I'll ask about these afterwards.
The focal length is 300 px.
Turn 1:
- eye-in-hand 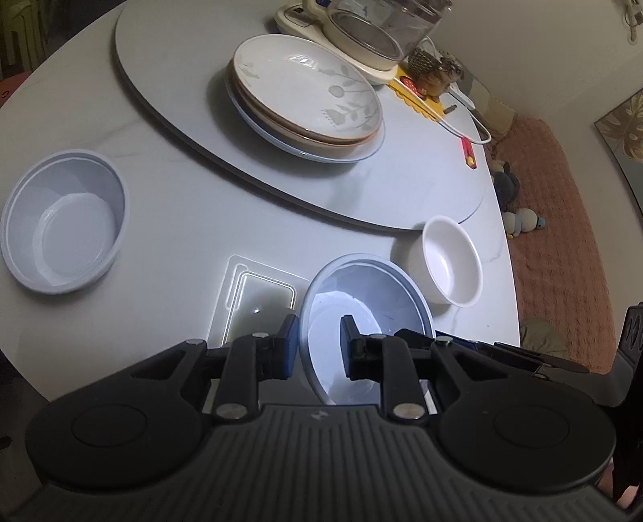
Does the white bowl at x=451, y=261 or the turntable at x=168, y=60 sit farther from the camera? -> white bowl
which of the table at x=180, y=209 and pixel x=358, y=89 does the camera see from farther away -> pixel x=358, y=89
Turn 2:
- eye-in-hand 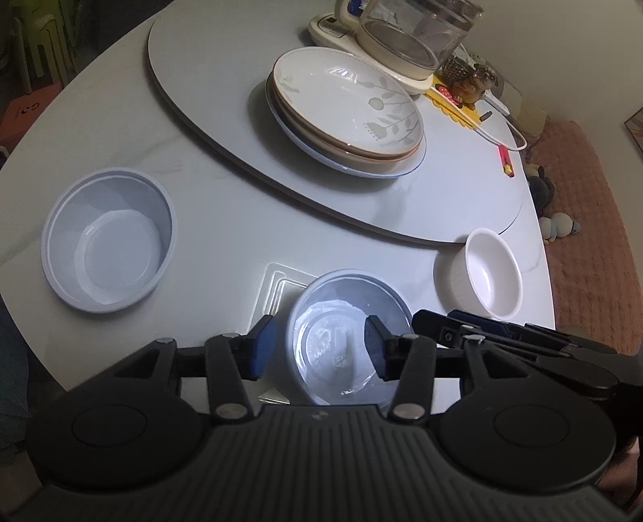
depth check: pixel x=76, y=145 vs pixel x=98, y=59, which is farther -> pixel x=98, y=59
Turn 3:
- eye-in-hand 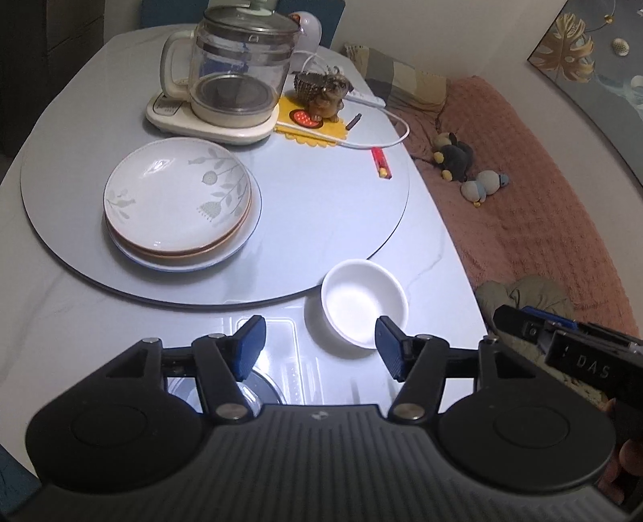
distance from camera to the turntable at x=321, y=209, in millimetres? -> 459
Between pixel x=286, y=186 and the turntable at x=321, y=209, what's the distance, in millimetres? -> 66
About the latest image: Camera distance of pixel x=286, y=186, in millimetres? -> 459
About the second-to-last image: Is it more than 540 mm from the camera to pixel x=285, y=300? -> no
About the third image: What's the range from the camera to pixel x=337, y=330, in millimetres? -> 334
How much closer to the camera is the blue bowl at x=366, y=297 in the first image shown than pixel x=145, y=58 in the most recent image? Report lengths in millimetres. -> 350
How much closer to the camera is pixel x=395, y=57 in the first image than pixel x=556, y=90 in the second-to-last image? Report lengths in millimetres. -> 931
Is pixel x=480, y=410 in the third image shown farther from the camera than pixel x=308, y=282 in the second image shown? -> no
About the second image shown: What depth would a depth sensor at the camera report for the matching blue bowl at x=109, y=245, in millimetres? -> 223
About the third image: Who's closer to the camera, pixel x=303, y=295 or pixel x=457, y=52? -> pixel x=303, y=295
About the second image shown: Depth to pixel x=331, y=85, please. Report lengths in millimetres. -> 334
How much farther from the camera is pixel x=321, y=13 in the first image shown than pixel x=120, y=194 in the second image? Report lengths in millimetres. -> 151
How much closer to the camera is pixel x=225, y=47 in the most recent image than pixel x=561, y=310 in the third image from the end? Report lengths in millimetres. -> 766
